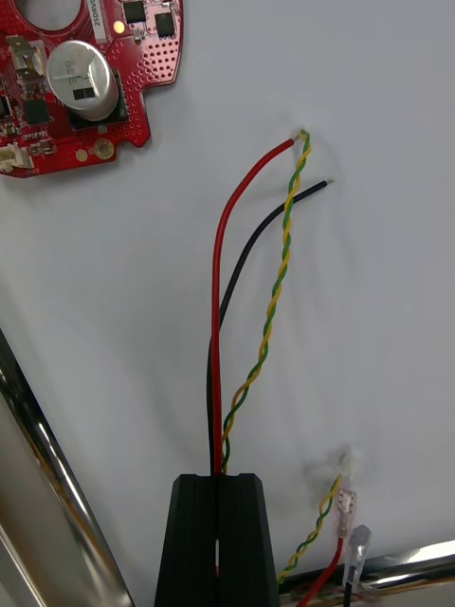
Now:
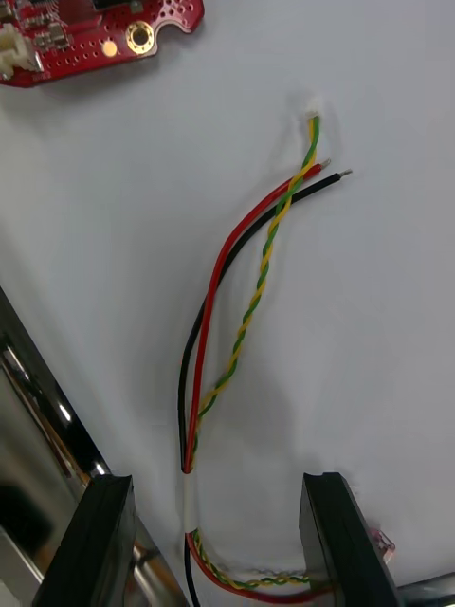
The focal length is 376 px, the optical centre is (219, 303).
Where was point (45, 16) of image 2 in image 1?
[38, 133]
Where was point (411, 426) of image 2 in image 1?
[304, 442]
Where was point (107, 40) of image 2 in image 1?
[80, 150]
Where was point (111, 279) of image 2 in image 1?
[76, 312]
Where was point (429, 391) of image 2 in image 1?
[317, 415]
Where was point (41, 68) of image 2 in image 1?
[32, 166]
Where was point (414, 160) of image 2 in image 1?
[302, 244]
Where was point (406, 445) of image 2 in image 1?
[300, 457]
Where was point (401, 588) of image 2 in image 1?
[298, 575]
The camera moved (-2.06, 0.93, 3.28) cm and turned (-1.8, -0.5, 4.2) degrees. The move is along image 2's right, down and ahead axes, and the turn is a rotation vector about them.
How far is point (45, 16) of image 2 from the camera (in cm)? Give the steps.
Same point in image 1: (38, 133)
Lens distortion: small
Without the rotation = (38, 133) rotated by (1.8, 0.5, -4.2) degrees = (27, 133)
Parallax in y = 133 − 16 = 117 px
Pixels from centre = 133 − 303 = -170 px
Depth = (focal length × move down − pixels from centre × move ahead) ÷ parallax = (376 × 0.93 − (-170) × 3.28) ÷ 117 = (349.68 − (-557.6)) ÷ 117 = 907.28 ÷ 117 = 7.8 cm
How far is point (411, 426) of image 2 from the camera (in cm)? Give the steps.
Same point in image 1: (304, 442)
Lens distortion: small
Without the rotation = (304, 442) rotated by (1.8, 0.5, -4.2) degrees = (316, 422)
Parallax in x = 316 − 411 = -95 px
Pixels from centre = 316 − 219 = 97 px
Depth = (focal length × move right − pixels from centre × move ahead) ÷ parallax = (376 × (-2.06) − 97 × 3.28) ÷ (-95) = (-774.56 − 318.16) ÷ (-95) = -1092.72 ÷ (-95) = 11.5 cm
